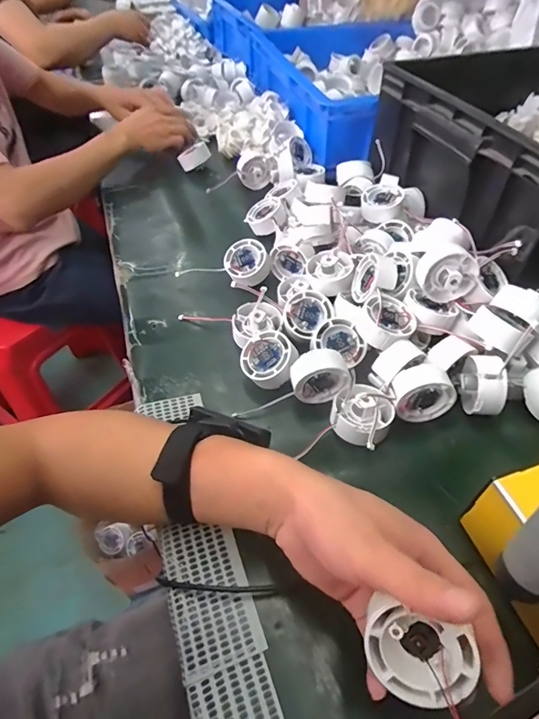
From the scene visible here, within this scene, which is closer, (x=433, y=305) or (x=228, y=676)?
(x=228, y=676)

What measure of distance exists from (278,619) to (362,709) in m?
0.069

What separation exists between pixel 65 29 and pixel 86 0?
2.746 ft

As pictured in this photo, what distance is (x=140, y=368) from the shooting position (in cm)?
44.2

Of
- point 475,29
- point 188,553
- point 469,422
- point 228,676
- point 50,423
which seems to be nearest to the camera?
point 228,676

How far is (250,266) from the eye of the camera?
516 mm

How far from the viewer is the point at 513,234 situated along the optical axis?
1.451 feet

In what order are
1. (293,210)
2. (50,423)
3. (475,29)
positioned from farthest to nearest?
1. (475,29)
2. (293,210)
3. (50,423)

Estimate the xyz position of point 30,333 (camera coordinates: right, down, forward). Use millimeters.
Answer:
(-528, -58, 919)

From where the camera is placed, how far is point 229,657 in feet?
0.895

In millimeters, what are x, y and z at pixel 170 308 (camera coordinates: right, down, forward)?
(-120, -62, 503)

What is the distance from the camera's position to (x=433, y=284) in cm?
42.7

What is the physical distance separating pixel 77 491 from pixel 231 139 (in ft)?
2.151

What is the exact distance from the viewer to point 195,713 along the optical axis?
0.256 m

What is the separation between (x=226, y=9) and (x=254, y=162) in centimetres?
62.8

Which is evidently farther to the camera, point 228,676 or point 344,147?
point 344,147

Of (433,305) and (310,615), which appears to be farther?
(433,305)

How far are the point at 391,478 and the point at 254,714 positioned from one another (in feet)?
0.620

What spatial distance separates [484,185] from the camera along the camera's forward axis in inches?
18.50

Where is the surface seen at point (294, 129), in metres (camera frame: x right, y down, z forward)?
(0.044, -0.403, 0.728)

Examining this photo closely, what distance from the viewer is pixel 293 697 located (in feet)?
0.861

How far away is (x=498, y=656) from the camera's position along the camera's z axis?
8.20 inches

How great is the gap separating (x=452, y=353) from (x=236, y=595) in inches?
10.82
